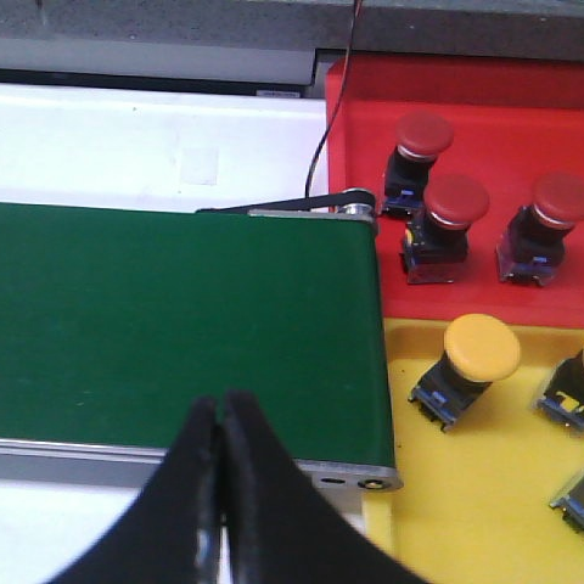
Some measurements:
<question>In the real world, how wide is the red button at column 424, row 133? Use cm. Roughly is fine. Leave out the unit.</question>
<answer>4</answer>
